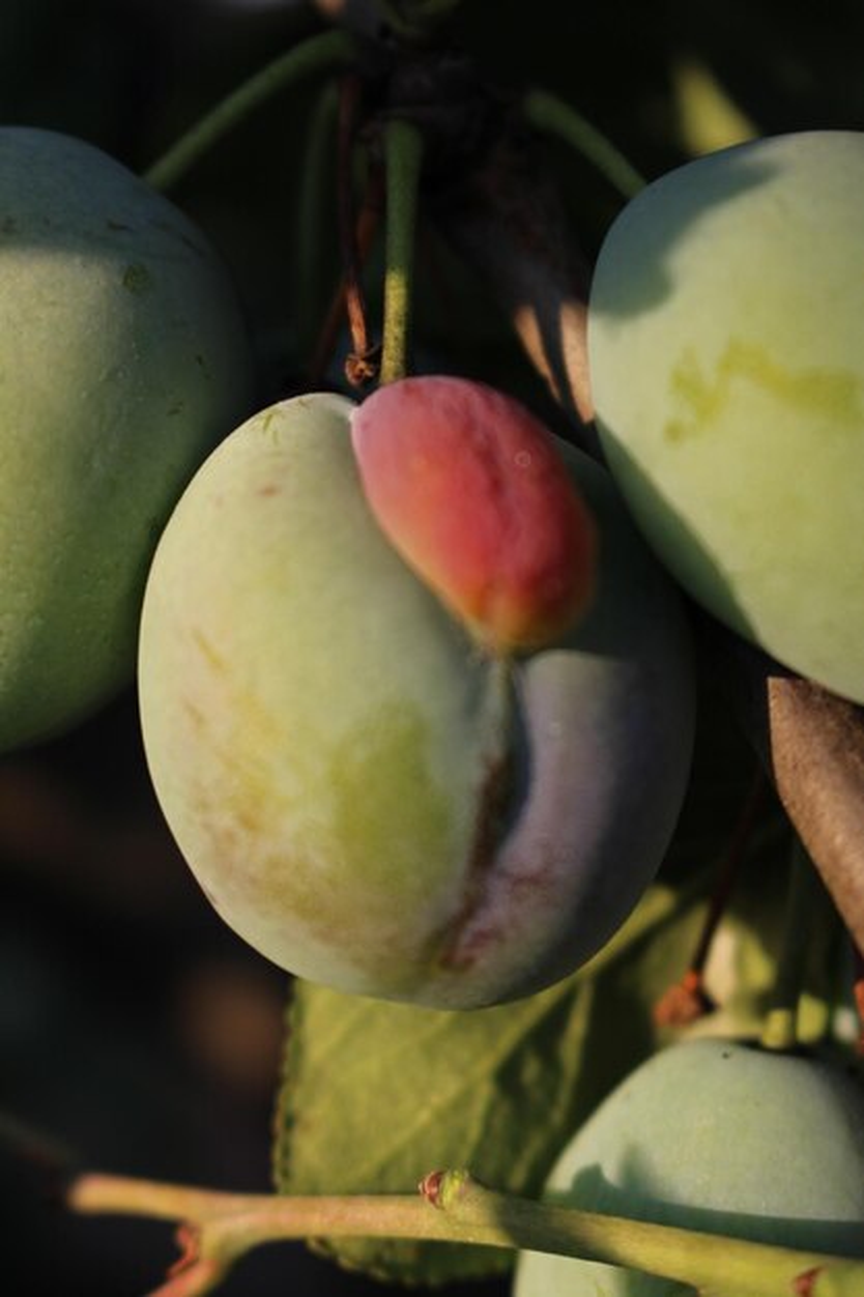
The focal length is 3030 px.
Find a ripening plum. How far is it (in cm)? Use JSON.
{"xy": [400, 728], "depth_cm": 18.8}
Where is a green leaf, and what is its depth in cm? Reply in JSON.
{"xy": [467, 1086], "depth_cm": 24.2}
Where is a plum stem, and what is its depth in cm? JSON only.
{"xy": [313, 218], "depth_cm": 23.7}
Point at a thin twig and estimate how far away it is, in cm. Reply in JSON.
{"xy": [728, 875], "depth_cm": 23.1}
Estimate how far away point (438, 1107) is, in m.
0.243
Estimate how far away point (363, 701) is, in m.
0.187
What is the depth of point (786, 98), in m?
0.275
